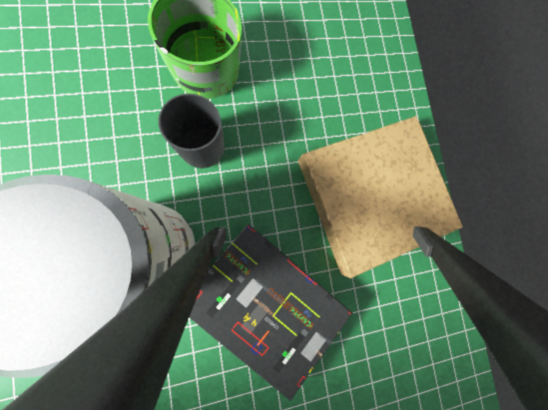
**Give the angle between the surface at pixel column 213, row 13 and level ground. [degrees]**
Around 88 deg.

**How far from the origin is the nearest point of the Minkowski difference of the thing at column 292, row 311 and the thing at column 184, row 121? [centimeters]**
Around 5 cm.

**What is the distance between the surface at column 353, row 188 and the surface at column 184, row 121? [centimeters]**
Around 13 cm.

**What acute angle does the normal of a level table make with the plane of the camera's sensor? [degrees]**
Around 82 deg.

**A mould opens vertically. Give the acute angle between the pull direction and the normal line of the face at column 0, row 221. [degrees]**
Around 0 deg.

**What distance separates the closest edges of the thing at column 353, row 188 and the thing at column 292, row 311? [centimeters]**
Around 2 cm.

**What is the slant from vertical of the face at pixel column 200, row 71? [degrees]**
Around 1 deg.

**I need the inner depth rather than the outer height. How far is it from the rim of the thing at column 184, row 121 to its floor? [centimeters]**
Around 5 cm.

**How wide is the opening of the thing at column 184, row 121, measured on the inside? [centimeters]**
Around 3 cm.

